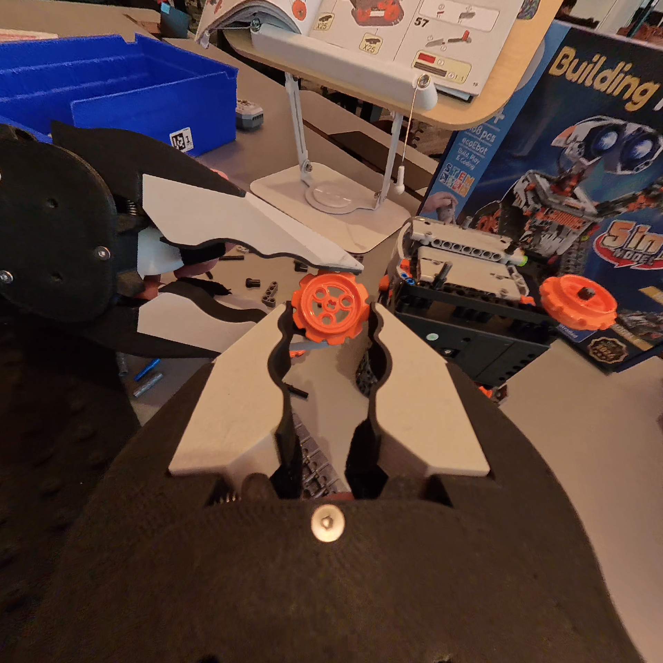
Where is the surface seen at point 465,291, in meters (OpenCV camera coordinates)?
(0.084, -0.025, 0.175)

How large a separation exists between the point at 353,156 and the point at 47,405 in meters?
0.62

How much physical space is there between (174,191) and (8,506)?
0.20 metres

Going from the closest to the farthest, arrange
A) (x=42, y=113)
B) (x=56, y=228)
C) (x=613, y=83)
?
(x=56, y=228) < (x=613, y=83) < (x=42, y=113)

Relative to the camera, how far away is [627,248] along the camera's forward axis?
264 millimetres

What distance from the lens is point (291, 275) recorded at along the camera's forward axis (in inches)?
13.18

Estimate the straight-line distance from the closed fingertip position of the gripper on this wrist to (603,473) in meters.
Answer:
0.29

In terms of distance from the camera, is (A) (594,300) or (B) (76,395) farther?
(B) (76,395)

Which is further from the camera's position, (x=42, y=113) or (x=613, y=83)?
(x=42, y=113)

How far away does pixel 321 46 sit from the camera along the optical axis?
27.4cm

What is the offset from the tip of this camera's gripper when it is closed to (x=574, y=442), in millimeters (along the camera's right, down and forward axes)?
(225, 118, 105)

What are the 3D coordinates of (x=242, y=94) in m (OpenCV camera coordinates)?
(-0.218, -0.583, 0.683)

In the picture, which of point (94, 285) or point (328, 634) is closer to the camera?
point (328, 634)

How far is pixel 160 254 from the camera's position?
142 millimetres

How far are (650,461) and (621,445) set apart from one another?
1.00 inches

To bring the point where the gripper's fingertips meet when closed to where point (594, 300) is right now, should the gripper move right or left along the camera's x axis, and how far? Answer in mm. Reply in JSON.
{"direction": "right", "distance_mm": 152}

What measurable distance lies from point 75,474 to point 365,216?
427 millimetres

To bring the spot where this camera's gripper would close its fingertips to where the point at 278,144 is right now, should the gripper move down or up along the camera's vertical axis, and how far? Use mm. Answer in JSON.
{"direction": "up", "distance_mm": 349}

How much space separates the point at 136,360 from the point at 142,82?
1.888 feet

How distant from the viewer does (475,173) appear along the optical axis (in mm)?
349

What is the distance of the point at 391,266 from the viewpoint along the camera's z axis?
0.739 ft

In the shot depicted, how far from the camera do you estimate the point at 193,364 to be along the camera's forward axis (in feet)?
0.81

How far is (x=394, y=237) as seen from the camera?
1.360 ft

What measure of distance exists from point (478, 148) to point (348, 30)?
0.19m

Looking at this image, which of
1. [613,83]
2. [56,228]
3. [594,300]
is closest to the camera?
[56,228]

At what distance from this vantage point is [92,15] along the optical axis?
1.05 metres

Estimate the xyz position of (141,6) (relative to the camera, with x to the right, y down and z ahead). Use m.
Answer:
(-0.915, -1.560, 1.337)
